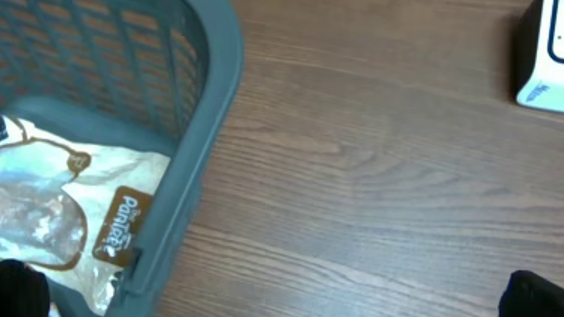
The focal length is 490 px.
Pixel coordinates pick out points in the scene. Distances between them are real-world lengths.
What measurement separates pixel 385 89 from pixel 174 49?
309mm

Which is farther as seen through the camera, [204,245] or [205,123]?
[204,245]

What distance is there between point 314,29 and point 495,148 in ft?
0.803

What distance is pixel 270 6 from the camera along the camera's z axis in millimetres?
585

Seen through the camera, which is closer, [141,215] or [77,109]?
[141,215]

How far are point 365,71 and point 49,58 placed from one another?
1.105 feet

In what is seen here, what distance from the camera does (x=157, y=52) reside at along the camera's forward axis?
33.4 centimetres

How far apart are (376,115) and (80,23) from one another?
33.3 centimetres

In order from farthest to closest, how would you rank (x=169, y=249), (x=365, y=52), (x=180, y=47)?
(x=365, y=52)
(x=180, y=47)
(x=169, y=249)

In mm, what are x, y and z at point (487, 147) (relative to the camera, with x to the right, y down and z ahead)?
(226, -13, 546)

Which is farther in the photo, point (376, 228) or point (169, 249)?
point (376, 228)

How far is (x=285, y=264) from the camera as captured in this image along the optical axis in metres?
0.501

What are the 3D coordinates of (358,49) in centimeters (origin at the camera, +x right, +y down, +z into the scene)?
(9.0, -13.0, 57.4)

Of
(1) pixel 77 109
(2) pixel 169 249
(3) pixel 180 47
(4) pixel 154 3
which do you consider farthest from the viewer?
(1) pixel 77 109

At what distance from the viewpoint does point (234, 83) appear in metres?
0.246

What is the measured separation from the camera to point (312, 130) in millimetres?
542

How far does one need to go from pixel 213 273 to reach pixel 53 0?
0.296 metres

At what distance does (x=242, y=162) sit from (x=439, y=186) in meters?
0.212

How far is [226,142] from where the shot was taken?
534 mm

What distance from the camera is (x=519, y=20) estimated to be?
0.596m

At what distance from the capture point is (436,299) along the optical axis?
1.634 feet

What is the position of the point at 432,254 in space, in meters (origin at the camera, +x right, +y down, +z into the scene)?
(0.152, 0.096, 0.510)

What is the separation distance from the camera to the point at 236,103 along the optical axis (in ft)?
1.796
